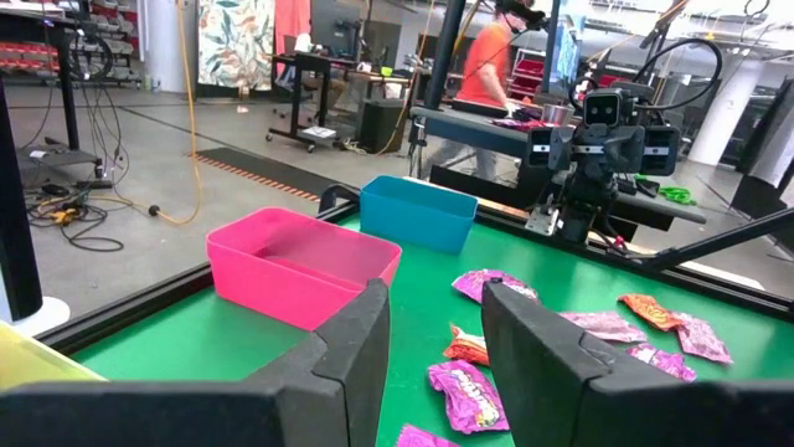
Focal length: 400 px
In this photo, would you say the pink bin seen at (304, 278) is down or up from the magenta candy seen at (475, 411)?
up
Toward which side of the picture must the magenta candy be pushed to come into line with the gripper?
left
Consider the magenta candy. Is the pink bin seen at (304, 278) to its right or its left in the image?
left
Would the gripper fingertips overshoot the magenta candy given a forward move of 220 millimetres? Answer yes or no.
yes
